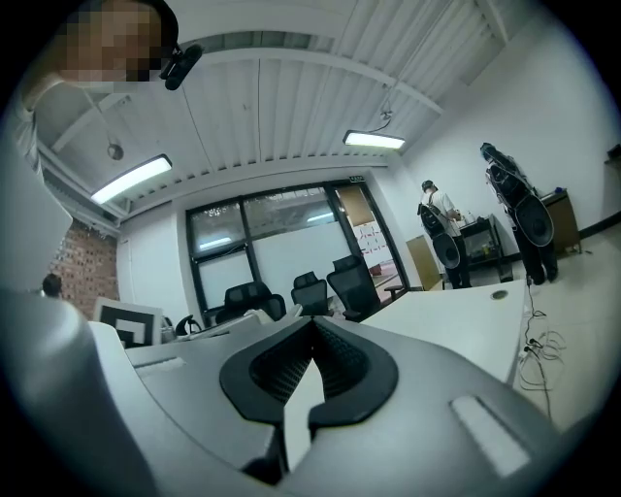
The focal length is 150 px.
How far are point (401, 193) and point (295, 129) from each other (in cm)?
245.5

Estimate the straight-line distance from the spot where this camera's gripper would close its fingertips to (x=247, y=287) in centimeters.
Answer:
106.3

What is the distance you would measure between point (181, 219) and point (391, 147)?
11.565 feet

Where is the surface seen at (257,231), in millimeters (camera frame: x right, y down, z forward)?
(-886, -237, 2244)

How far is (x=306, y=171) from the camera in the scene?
2339 mm

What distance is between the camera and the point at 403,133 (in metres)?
2.133

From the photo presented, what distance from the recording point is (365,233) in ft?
8.710

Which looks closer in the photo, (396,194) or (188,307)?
(188,307)

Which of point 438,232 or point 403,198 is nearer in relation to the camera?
point 438,232

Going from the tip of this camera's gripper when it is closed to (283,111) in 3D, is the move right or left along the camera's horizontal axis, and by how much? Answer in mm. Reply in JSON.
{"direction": "left", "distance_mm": 348}

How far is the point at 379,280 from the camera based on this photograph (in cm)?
251.3

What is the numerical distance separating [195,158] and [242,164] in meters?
0.700

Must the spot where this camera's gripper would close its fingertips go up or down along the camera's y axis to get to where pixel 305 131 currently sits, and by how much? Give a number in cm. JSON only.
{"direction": "up", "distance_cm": 171.0}

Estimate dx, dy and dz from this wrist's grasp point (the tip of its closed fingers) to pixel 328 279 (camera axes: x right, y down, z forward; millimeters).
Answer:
(173, 301, 1444)

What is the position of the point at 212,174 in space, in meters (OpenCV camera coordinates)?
(-1.570, -1.121, 1.872)

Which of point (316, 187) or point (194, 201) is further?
point (316, 187)

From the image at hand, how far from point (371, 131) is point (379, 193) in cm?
119.2

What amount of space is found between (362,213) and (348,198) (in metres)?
0.395

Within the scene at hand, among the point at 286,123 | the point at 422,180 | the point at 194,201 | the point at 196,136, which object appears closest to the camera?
the point at 196,136

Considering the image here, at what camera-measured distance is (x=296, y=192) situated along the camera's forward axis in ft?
8.482

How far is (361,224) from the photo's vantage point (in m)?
2.681

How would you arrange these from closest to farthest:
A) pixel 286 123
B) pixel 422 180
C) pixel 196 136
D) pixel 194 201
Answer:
pixel 196 136 < pixel 286 123 < pixel 194 201 < pixel 422 180

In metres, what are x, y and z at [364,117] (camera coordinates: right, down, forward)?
(0.786, -1.969, 1.745)

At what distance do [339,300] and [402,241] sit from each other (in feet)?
5.344

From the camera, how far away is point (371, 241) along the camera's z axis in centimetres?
264.3

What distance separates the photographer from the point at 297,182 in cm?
253.2

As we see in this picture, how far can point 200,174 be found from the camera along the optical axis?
178.1 cm
